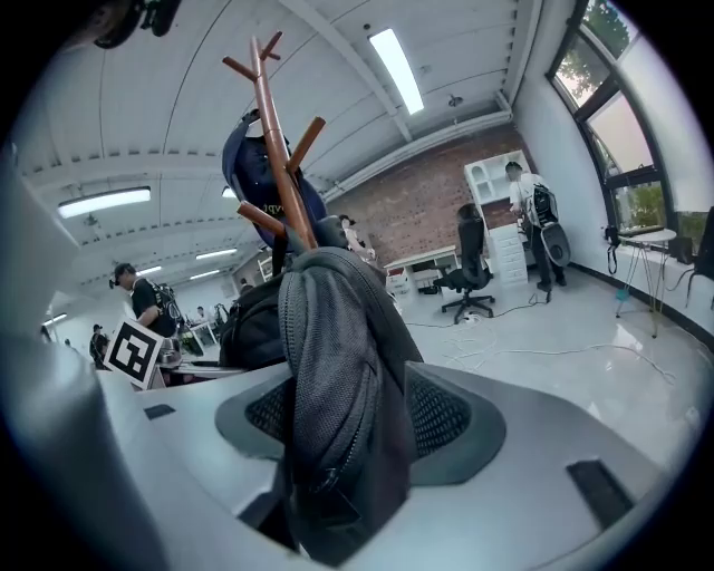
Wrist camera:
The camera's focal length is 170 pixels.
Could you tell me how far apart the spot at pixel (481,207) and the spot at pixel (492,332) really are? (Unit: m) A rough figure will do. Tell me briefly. 2.1 metres
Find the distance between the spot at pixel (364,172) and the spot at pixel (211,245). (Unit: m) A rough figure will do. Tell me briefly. Looks like 4.7 metres.
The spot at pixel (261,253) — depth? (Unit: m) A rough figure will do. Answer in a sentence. I'd say 4.8 metres.
